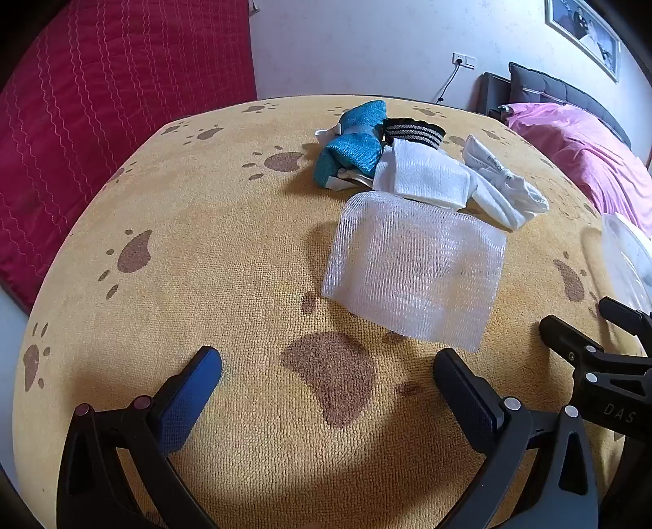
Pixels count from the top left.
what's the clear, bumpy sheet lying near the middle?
it looks like a piece of bubble wrap.
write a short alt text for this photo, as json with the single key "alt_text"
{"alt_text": "a robot gripper over a paw-print cloth with small bundled fabrics and a sheet of bubble wrap in a bedroom"}
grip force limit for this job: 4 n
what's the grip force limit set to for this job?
the grip force limit is 4 n.
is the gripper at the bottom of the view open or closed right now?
open
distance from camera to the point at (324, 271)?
5.6 in
